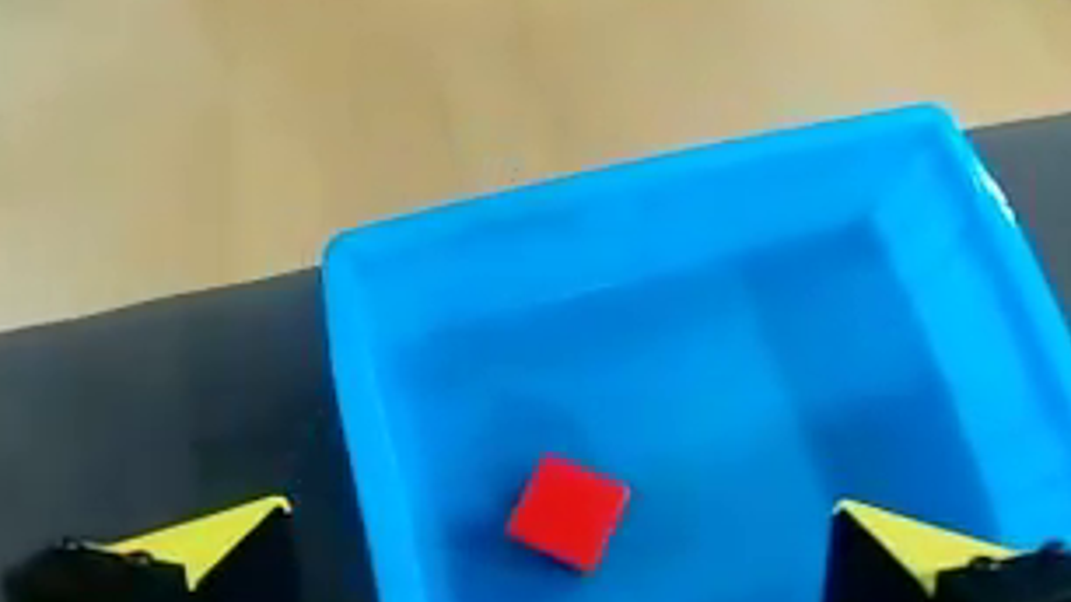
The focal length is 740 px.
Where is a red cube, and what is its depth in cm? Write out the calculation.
Location: (568, 509)
Endpoints: (523, 491), (611, 535)
Span in pixels = √((611 − 523)² + (535 − 491)²) = 98 px
Physical span ≈ 3.0 cm
Distance = focal length × physical span ÷ span in pixels = 740 × 3.0 ÷ 98 = 22.7 cm
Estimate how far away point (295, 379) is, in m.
0.272
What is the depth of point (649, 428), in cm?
25.9
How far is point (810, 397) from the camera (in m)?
0.264
